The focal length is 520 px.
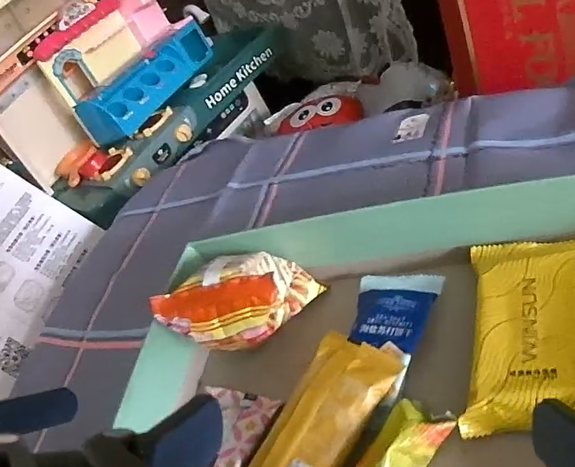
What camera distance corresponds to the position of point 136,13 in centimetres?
94.3

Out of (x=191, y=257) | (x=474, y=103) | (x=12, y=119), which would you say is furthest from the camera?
(x=12, y=119)

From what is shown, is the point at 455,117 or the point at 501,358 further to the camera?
the point at 455,117

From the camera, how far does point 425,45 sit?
34.78 inches

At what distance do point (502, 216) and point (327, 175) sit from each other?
197 millimetres

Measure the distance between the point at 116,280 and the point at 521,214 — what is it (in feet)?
1.265

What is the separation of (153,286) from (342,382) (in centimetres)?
25.0

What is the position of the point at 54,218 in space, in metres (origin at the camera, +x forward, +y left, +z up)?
(0.691, 0.335, 0.027)

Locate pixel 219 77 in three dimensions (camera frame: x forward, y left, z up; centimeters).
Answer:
(93.2, 13.1, 28.9)

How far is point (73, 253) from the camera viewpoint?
677mm

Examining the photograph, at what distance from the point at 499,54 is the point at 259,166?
1.016 feet

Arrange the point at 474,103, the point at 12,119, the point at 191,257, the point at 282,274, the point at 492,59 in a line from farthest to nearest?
the point at 12,119 → the point at 492,59 → the point at 474,103 → the point at 191,257 → the point at 282,274

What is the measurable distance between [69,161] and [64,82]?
0.153 m

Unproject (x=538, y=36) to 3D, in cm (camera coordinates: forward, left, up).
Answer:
(51.3, -27.6, 23.3)

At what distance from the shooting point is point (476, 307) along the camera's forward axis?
0.279 meters

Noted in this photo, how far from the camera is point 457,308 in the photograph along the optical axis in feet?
0.935

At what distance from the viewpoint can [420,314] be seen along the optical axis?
0.282m

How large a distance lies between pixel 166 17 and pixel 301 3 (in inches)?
11.88

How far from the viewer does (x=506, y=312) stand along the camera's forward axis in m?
0.246

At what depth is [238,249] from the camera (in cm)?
35.4

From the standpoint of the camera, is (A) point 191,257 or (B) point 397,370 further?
(A) point 191,257

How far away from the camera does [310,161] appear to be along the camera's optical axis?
47.6cm

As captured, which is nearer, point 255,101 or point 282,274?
point 282,274
